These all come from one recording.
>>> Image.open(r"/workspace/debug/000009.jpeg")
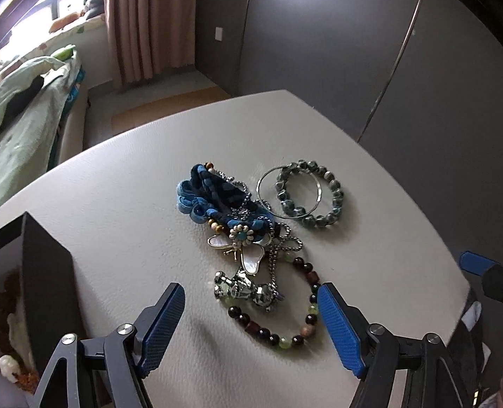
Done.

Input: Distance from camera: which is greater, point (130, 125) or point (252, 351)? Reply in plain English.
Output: Point (130, 125) is the farther one.
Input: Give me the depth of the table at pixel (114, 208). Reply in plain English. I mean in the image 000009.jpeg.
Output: About 0.148 metres from the camera.
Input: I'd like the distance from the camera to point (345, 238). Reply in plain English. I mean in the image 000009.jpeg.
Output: Close to 0.155 metres.
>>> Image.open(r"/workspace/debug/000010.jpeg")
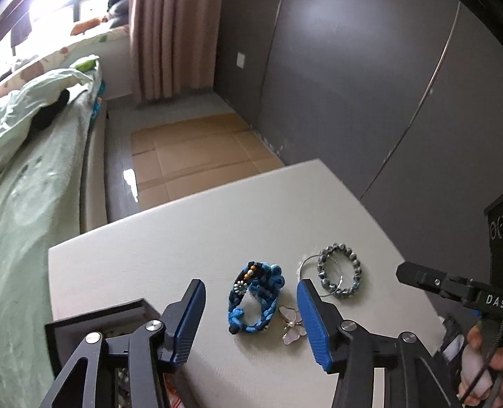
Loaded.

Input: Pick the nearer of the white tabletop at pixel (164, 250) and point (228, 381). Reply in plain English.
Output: Point (228, 381), it seems.
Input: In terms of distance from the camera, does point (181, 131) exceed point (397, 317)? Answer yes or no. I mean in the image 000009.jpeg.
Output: yes
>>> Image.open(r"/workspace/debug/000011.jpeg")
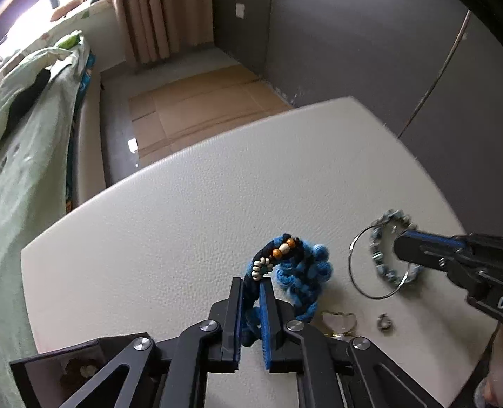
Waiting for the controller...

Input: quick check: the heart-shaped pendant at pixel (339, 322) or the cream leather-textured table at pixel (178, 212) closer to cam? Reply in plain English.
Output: The heart-shaped pendant is the nearer one.
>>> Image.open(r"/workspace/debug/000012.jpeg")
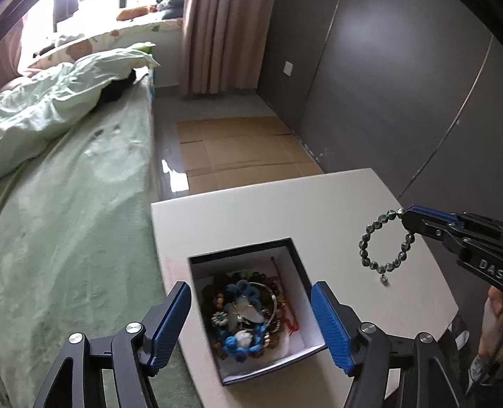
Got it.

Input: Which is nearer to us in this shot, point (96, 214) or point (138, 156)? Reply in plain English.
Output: It looks like point (96, 214) is nearer.
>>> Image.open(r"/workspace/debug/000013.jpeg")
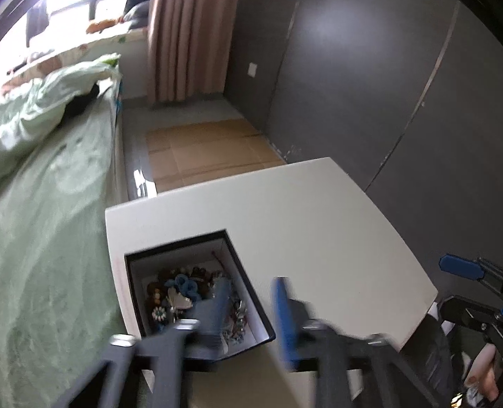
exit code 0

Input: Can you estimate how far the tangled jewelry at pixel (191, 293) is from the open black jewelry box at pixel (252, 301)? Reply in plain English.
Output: Close to 0.060 metres.
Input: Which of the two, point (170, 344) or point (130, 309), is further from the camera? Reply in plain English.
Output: My answer is point (130, 309).
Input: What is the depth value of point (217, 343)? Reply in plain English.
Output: Somewhere near 0.068 metres.
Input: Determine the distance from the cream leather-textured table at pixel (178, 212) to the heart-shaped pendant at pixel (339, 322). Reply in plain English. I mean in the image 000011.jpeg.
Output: approx 0.139 metres
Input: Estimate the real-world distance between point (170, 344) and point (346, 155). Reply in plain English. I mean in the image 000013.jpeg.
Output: approx 0.873 metres
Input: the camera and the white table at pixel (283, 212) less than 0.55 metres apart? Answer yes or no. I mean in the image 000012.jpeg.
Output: yes
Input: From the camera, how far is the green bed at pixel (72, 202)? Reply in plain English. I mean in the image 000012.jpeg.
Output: The green bed at pixel (72, 202) sits about 0.258 metres away.
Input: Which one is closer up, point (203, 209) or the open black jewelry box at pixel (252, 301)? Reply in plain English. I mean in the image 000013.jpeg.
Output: The open black jewelry box at pixel (252, 301) is closer.
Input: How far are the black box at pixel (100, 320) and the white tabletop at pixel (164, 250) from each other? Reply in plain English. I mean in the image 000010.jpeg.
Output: 0.106 metres or so.
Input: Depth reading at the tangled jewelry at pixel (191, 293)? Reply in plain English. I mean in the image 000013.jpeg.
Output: About 0.186 metres.
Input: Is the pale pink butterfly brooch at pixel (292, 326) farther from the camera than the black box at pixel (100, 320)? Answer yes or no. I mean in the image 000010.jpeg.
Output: yes
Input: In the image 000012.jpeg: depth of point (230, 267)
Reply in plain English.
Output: 0.214 metres.
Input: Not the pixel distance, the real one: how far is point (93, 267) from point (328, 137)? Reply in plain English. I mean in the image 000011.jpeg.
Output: Estimated: 0.238 metres.
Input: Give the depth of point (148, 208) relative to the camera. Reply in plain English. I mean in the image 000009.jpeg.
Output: Close to 0.152 metres.
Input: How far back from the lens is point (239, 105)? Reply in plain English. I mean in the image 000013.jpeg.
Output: The depth is 1.454 metres.
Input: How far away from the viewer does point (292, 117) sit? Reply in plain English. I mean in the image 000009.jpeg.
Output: Roughly 0.243 metres from the viewpoint.
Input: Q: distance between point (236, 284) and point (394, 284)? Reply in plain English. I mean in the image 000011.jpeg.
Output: roughly 0.124 metres
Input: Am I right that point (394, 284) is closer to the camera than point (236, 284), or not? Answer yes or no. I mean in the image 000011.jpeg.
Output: no
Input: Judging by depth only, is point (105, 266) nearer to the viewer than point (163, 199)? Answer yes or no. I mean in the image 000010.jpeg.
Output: yes
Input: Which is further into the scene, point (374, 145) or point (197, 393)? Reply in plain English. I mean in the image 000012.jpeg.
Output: The farther one is point (374, 145).
